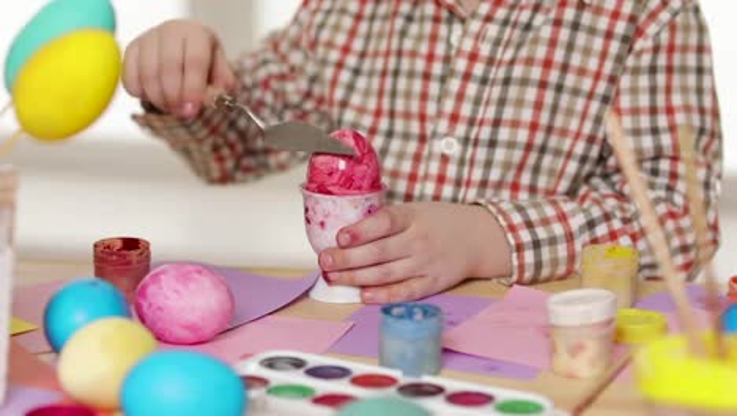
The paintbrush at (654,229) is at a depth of 95 cm.
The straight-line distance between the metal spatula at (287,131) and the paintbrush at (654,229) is 37 cm.
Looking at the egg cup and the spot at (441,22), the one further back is the spot at (441,22).
